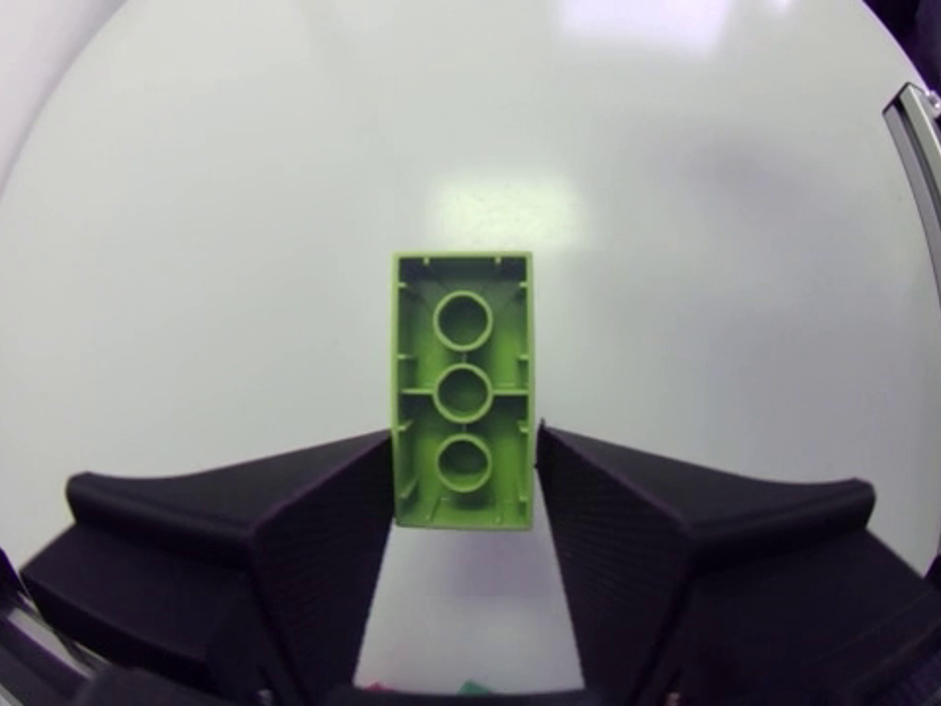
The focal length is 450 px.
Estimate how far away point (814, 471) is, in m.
0.144
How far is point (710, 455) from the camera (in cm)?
15.4
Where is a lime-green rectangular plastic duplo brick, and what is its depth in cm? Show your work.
Location: (459, 291)
Opposite edges: (462, 253), (462, 528)
Size in pixels = 528 - 253 = 275 px
Real size ≈ 6.2 cm
Depth = focal length × real size / size in pixels = 450 × 6.2 / 275 = 10.1 cm
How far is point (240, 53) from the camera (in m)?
0.252
